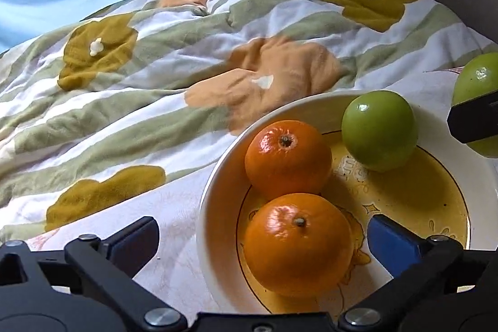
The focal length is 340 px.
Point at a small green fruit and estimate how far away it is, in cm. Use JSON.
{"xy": [377, 123], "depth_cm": 21.5}
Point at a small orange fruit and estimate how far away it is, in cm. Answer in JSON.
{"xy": [296, 242], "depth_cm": 17.0}
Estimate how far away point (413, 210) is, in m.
0.214
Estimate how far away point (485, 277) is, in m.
0.070
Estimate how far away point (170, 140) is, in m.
0.556
